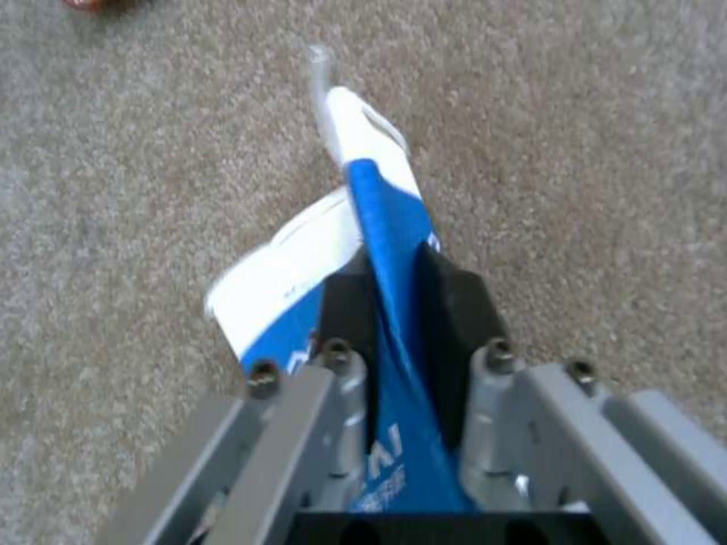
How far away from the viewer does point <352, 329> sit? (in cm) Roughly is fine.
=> about 9 cm
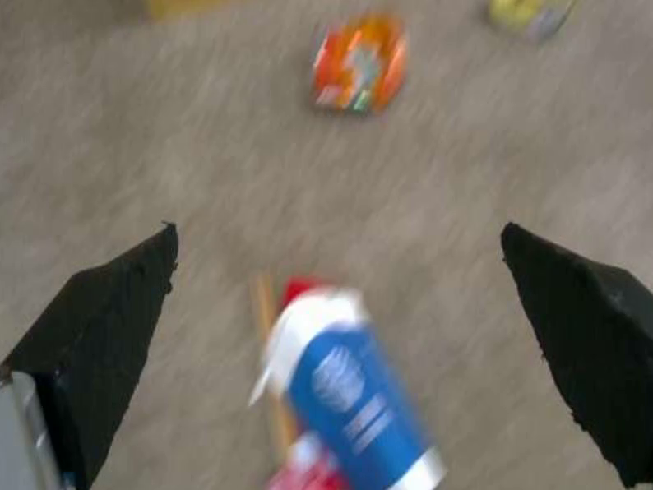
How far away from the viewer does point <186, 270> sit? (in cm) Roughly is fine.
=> about 34 cm
